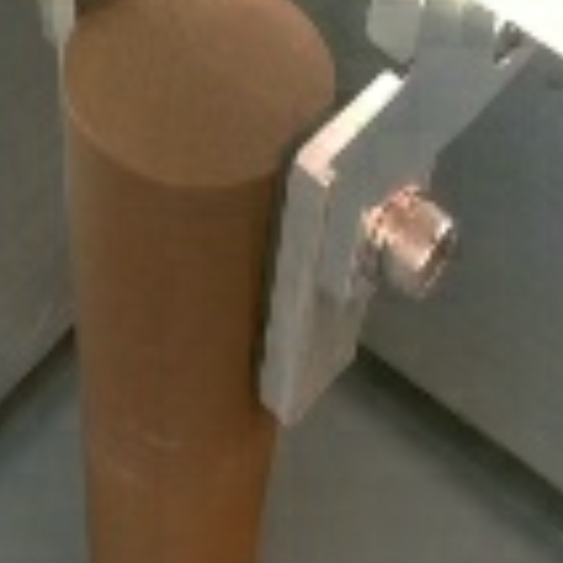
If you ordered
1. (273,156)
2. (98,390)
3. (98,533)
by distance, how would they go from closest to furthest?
(273,156), (98,390), (98,533)

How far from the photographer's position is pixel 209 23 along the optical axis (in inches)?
5.11

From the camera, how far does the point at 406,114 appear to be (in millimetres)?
111

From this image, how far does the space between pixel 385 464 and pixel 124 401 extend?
101mm

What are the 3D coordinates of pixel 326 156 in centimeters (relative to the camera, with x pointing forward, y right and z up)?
(10.7, 0.5, 1.1)

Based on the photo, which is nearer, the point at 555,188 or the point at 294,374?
the point at 294,374

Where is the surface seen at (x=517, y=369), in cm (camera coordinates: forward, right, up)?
(21.0, 5.6, -1.6)

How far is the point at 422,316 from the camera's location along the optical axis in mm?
221

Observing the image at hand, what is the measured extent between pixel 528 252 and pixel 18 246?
129 mm

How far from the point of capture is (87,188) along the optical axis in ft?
0.384

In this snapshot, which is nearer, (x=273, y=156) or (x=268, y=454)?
(x=273, y=156)

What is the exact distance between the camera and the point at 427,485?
0.705 ft

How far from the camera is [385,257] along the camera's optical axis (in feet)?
0.369

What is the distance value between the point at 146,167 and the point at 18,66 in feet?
0.409

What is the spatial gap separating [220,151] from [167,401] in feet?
0.108

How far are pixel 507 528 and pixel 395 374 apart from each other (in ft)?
0.143

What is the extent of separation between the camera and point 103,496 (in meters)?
0.154

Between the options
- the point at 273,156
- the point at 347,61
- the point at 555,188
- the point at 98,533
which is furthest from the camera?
the point at 347,61

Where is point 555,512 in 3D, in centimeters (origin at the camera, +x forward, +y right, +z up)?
(21.1, 6.6, -4.3)

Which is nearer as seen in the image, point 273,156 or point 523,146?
point 273,156

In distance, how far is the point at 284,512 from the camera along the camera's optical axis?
206 mm

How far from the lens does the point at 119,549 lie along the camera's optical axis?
0.525ft
